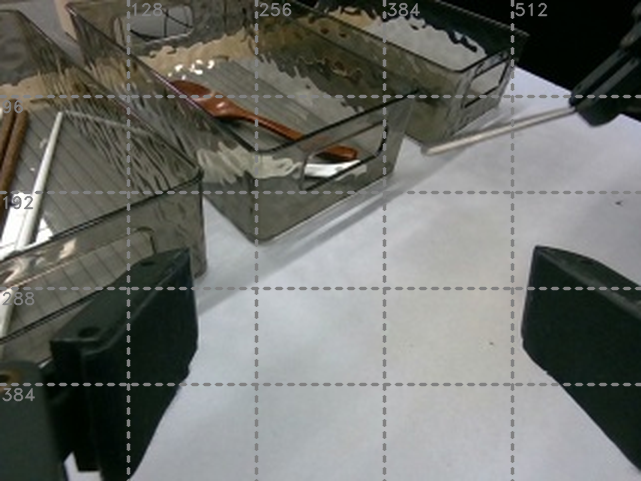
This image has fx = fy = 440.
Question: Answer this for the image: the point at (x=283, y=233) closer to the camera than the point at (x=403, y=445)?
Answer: No.

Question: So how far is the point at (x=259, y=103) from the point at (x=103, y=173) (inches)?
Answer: About 6.5 inches, straight-line.

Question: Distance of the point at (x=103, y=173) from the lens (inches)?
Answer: Looks like 12.8 inches.

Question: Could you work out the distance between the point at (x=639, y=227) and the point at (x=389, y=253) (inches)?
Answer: The distance is about 9.1 inches.

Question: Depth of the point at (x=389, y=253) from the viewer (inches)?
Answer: It's roughly 12.1 inches from the lens.

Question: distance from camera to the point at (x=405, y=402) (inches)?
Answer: It's 9.1 inches away.

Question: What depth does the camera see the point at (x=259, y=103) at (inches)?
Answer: Maybe 16.8 inches.

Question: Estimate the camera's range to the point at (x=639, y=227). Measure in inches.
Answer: Its depth is about 14.3 inches.

